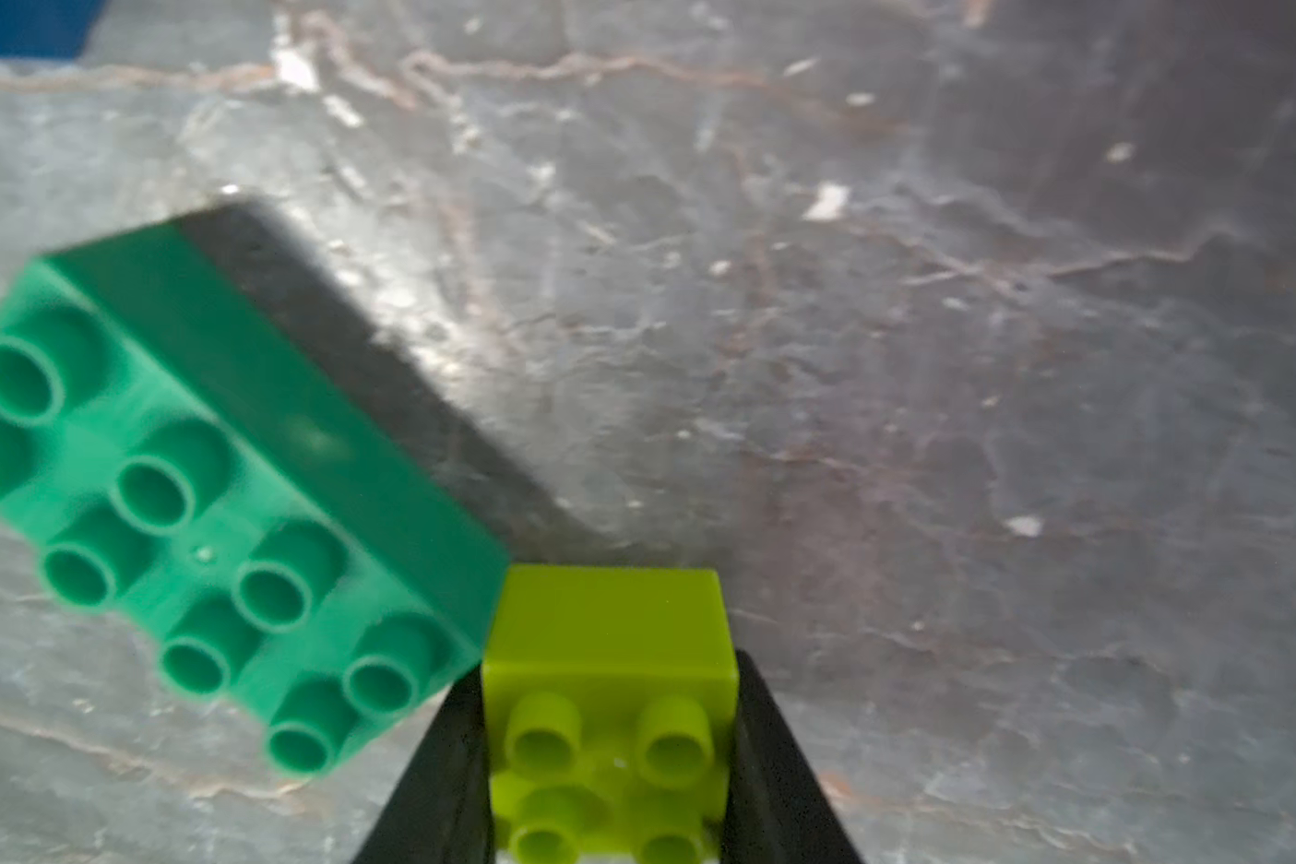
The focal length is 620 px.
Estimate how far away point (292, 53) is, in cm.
7.2
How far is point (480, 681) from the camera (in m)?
0.085
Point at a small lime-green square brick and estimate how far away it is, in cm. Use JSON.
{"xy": [611, 662], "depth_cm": 7.8}
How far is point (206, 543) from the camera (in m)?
0.073
